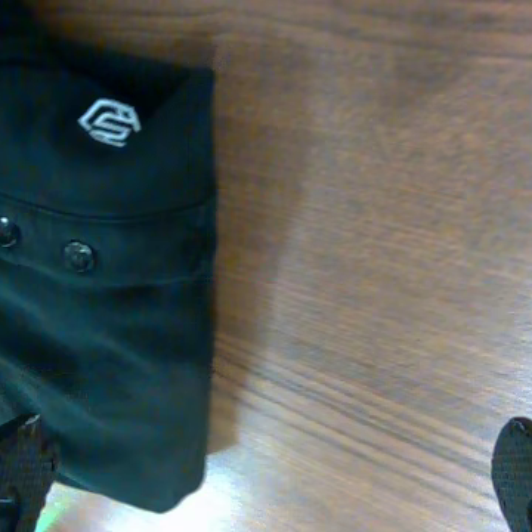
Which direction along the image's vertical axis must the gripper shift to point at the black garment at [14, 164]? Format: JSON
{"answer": "up"}
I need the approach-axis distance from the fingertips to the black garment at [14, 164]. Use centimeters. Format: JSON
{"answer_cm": 10.3}
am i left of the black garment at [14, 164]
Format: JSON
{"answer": false}
